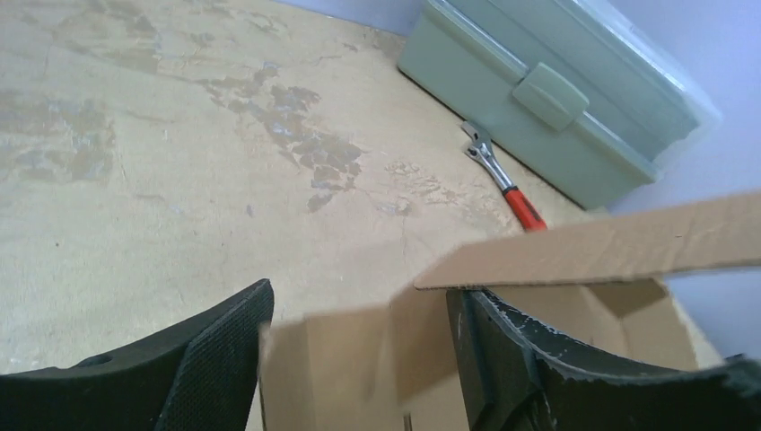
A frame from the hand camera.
**In a straight line, how far is the wrench at 479,152 from the fingertips?**
43.5 centimetres

**If the gripper were to line up with the box at 555,265, would it shift left or right?**
right

